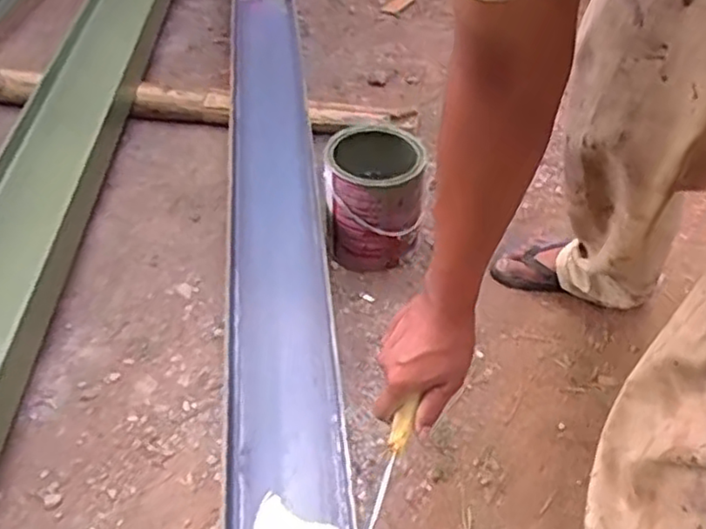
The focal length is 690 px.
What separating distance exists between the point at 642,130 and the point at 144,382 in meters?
0.770

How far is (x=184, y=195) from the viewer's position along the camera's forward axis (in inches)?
53.67

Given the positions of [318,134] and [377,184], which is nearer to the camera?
[377,184]

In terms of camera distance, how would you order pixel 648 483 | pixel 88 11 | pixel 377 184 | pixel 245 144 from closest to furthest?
pixel 648 483 → pixel 377 184 → pixel 245 144 → pixel 88 11

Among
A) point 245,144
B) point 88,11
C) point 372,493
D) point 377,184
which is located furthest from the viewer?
point 88,11

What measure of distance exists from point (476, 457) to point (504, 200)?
1.648 feet

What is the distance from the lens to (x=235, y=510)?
2.674 ft

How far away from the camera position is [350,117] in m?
1.511

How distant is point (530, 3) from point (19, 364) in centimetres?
86.2

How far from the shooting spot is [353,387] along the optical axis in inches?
40.55

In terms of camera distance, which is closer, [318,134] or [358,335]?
[358,335]

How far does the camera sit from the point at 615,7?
0.618 meters

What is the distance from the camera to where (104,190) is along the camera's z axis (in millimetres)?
1322

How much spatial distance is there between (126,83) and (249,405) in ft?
2.881

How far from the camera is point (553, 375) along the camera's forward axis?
1049 millimetres

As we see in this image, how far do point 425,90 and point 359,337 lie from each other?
844 mm

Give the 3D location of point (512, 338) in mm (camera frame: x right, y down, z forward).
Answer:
(259, 120, 1098)

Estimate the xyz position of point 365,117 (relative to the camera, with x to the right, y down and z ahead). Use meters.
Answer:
(0.030, -0.326, 1.526)

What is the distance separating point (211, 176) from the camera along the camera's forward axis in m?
1.417

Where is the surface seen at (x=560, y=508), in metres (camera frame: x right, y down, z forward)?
(0.274, 0.322, 0.892)

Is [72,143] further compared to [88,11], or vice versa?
[88,11]

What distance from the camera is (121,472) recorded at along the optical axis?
95.3cm

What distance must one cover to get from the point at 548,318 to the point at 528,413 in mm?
198
